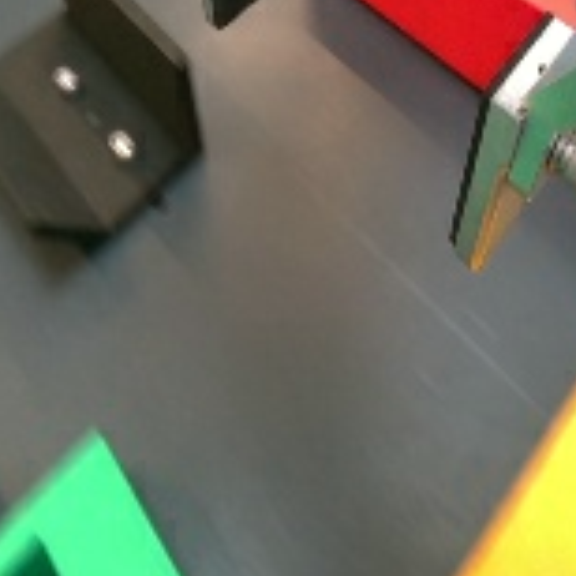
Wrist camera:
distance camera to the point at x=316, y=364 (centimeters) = 25
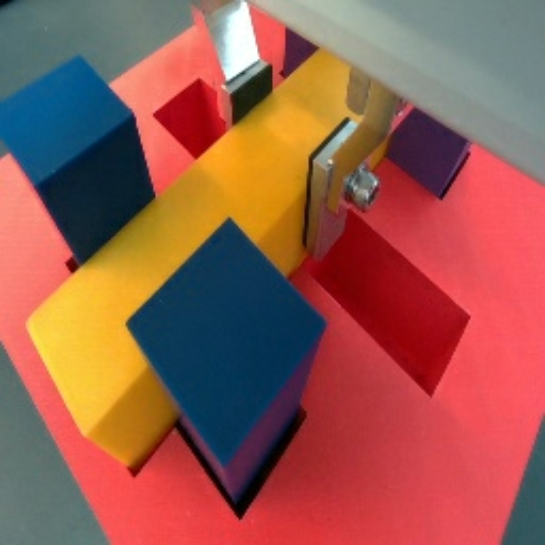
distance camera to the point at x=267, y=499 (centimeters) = 10
